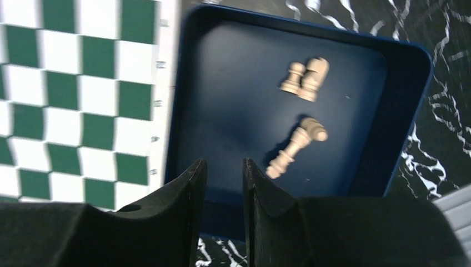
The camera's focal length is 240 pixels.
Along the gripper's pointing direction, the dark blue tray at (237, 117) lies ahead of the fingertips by eight centimetres.
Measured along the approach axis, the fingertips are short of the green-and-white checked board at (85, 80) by eleven centimetres.
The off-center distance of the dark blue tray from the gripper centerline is one centimetre right.
